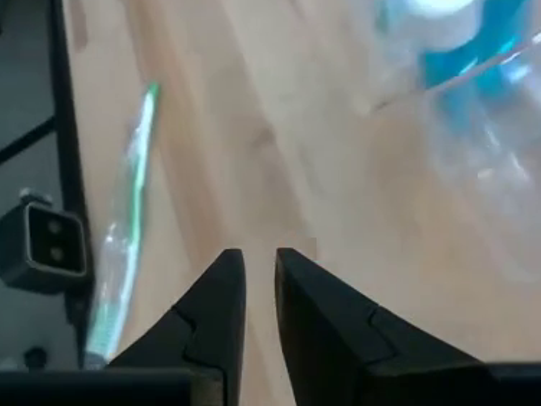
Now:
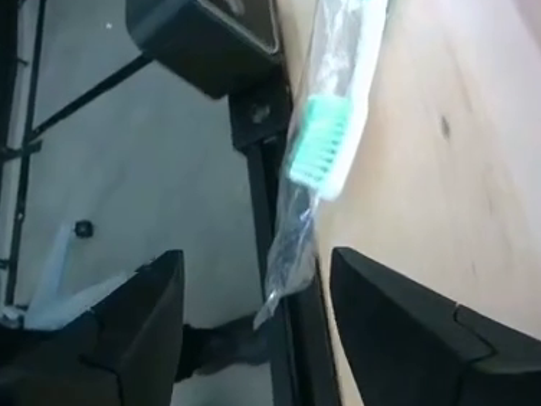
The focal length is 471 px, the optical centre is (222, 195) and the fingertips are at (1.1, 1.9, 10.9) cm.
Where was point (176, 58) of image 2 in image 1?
[28, 286]
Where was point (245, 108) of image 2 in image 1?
[72, 300]
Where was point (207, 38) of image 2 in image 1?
[45, 278]
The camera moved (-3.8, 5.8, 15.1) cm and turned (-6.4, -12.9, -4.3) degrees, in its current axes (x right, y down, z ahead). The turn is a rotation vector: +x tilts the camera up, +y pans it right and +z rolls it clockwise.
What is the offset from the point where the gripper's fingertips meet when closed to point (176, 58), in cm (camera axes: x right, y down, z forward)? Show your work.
In image 1: (28, 286)
Lens distortion: small
Without the rotation = (28, 286) rotated by (6.4, 12.9, 4.3) degrees = (141, 218)
Parallax in y = 218 − 58 = 160 px
Pixels from centre = 218 − 195 = 23 px
Depth = (focal length × move down − pixels from centre × move ahead) ÷ parallax = (471 × 5.8 − 23 × 15.1) ÷ 160 = (2731.8 − 347.3) ÷ 160 = 2384.5 ÷ 160 = 14.9 cm
Right of the camera = (x − centre x) × depth ÷ focal length = (176 − 222) × 14.9 ÷ 471 = -1.5 cm
Down from the camera = (y − centre y) × depth ÷ focal length = (58 − 195) × 14.9 ÷ 471 = -4.3 cm
Offset = (right, down, depth) − fingertips = (-1.5, -4.3, 14.9) − (1.1, 1.9, 10.9) = (-2.6, -6.2, 4.0) cm
Would closing now pinch that exact spot? no
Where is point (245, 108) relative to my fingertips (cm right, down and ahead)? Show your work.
In image 1: (72, 300)
Lens distortion: small
Without the rotation = (72, 300) rotated by (6.4, 12.9, 4.3) degrees = (179, 235)
Parallax in y = 235 − 108 = 127 px
Pixels from centre = 235 − 195 = 40 px
Depth = (focal length × move down − pixels from centre × move ahead) ÷ parallax = (471 × 5.8 − 40 × 15.1) ÷ 127 = (2731.8 − 604) ÷ 127 = 2127.8 ÷ 127 = 16.8 cm
Right of the camera = (x − centre x) × depth ÷ focal length = (245 − 222) × 16.8 ÷ 471 = 0.8 cm
Down from the camera = (y − centre y) × depth ÷ focal length = (108 − 195) × 16.8 ÷ 471 = -3.1 cm
Offset = (right, down, depth) − fingertips = (0.8, -3.1, 16.8) − (1.1, 1.9, 10.9) = (-0.3, -5.0, 5.9) cm
Would closing now pinch that exact spot? no
